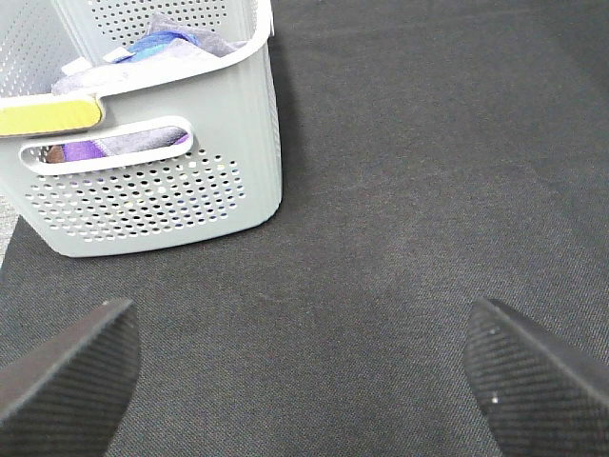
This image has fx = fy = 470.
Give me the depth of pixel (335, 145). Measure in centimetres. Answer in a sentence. Pixel (335, 145) appears at a camera distance of 48.1 cm.
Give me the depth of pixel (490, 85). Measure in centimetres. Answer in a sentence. Pixel (490, 85) appears at a camera distance of 52.2 cm.
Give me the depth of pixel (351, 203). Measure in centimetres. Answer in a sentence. Pixel (351, 203) appears at a camera distance of 43.2 cm.
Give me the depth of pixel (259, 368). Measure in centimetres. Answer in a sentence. Pixel (259, 368) appears at a camera distance of 34.3 cm.
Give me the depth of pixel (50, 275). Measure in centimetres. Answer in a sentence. Pixel (50, 275) appears at a camera distance of 41.1 cm.
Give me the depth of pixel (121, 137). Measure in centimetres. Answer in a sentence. Pixel (121, 137) appears at a camera distance of 36.2 cm.
